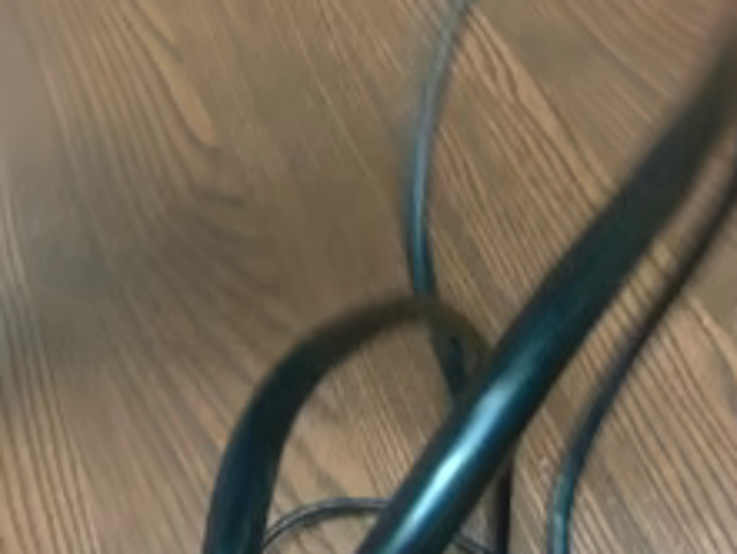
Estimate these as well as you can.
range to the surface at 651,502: 442 mm
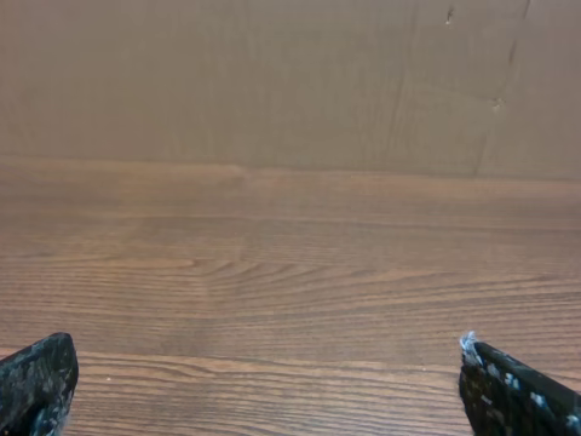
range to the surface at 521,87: 574 mm
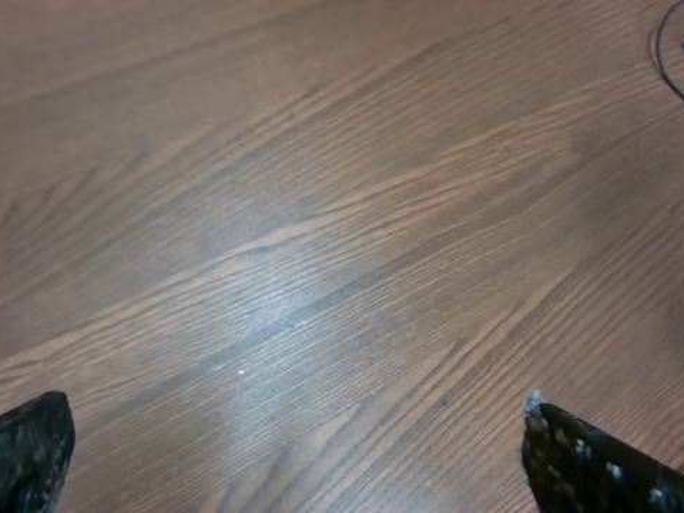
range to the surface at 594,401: 437 mm
